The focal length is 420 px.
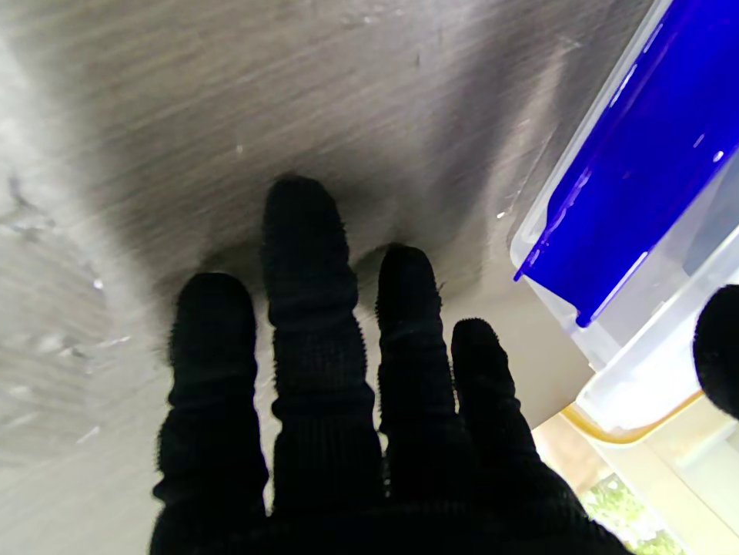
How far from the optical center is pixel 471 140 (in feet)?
0.378

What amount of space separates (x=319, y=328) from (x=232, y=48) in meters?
0.054

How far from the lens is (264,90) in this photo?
8.1cm

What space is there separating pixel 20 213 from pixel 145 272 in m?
0.025

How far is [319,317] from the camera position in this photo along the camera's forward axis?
3.51 inches

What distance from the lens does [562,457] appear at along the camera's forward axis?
17.00 inches

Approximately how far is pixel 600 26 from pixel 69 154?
0.126m

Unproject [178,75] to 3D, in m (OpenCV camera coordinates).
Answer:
(-0.032, -0.034, 0.073)

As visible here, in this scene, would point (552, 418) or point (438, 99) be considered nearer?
point (438, 99)

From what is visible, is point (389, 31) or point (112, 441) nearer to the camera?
point (389, 31)

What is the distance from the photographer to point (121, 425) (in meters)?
0.129

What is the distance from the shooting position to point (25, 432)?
11.4 centimetres

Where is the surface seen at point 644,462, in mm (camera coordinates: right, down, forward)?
(278, 187, 401)

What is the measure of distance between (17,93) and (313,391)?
6.8 cm

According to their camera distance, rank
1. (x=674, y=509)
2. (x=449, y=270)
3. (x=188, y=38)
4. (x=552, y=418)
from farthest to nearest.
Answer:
(x=552, y=418) → (x=674, y=509) → (x=449, y=270) → (x=188, y=38)

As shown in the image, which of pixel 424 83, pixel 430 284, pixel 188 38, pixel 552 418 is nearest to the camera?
pixel 188 38

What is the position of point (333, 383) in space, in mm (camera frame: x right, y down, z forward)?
(-7, 22, 87)

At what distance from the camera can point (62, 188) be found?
0.255 feet

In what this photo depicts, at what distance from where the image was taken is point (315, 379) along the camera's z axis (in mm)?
87

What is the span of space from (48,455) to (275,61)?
123 millimetres

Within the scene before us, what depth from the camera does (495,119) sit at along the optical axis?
0.114 metres

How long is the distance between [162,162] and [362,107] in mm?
42

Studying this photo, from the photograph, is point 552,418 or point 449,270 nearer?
point 449,270
